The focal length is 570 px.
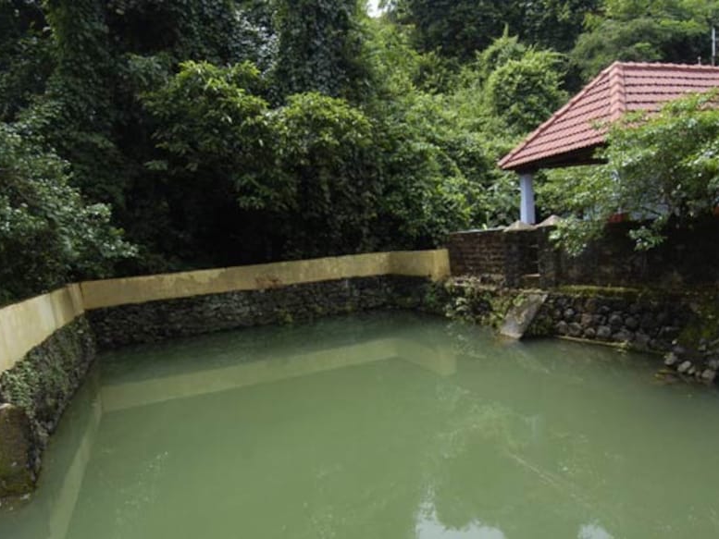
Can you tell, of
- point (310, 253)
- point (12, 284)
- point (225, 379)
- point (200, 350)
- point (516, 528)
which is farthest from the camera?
point (310, 253)

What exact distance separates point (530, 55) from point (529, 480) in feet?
48.5

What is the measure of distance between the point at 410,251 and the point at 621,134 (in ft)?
18.1

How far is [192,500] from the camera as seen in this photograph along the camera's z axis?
3577 millimetres

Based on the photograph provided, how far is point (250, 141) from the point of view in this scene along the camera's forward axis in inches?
341

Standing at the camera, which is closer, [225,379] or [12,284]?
[12,284]

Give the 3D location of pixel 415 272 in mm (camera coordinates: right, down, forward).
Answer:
(1011, 50, 10063)

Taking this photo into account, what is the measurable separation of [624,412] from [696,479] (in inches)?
44.7

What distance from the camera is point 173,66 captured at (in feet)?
33.3

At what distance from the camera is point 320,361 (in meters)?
7.03

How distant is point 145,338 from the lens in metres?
9.00

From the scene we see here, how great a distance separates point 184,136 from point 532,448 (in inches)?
291

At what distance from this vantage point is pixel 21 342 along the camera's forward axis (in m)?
4.67

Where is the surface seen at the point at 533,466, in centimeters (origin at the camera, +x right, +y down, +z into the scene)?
(114, 129, 368)

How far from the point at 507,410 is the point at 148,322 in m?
6.21

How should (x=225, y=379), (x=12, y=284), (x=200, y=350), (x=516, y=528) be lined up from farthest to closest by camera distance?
(x=200, y=350)
(x=225, y=379)
(x=12, y=284)
(x=516, y=528)

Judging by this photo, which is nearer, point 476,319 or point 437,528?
point 437,528

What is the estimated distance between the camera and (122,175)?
9.45 m

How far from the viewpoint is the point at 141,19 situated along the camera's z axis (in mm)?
10393

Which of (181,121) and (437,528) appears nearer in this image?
(437,528)

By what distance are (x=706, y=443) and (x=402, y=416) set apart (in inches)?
88.9

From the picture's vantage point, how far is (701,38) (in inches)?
744

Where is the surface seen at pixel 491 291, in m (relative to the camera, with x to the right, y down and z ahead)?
(1.91, 0.32, 8.11)
